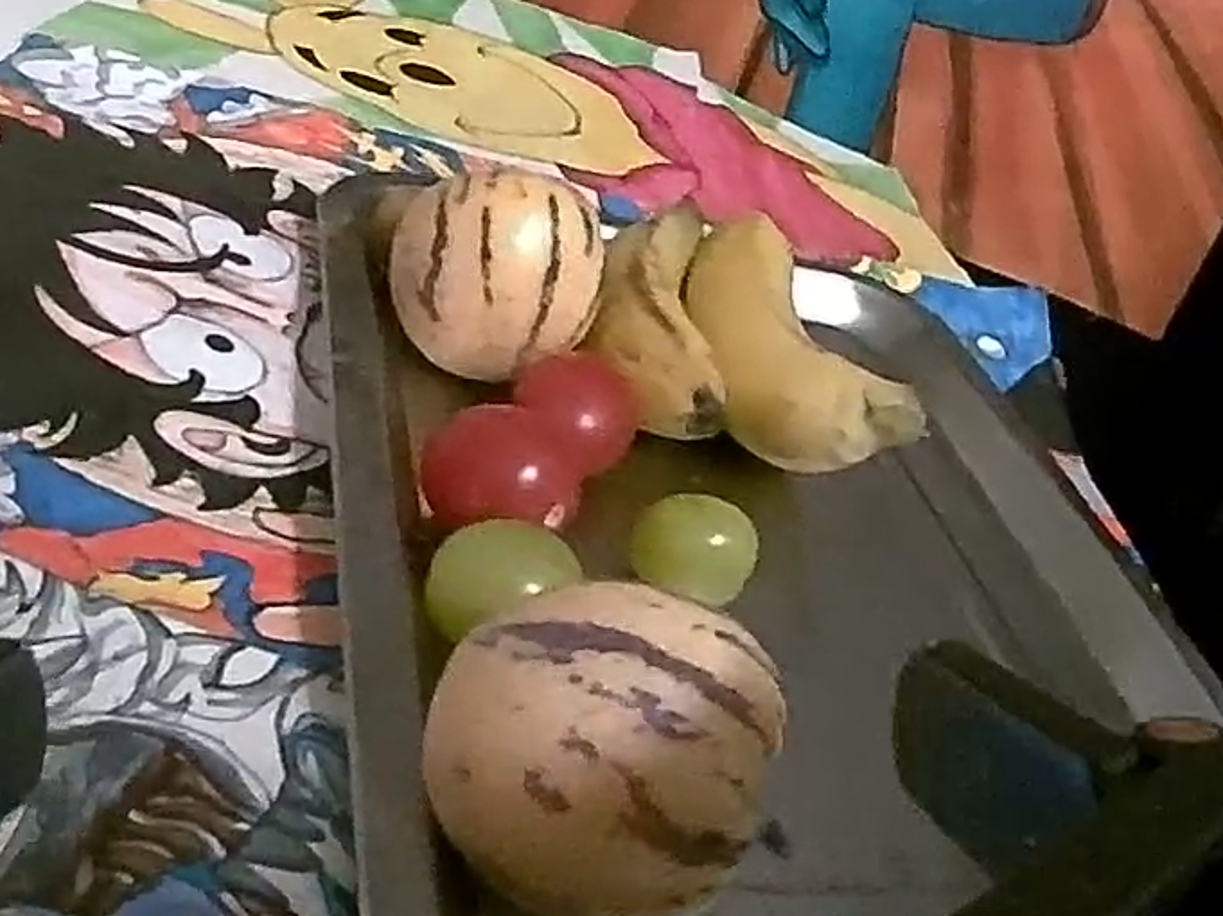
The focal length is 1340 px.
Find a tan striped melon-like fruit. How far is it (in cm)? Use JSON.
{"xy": [501, 255], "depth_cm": 29.9}
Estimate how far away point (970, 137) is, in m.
0.89
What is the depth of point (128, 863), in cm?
16.1
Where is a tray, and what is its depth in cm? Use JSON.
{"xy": [950, 539], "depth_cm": 31.9}
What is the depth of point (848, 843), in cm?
21.5
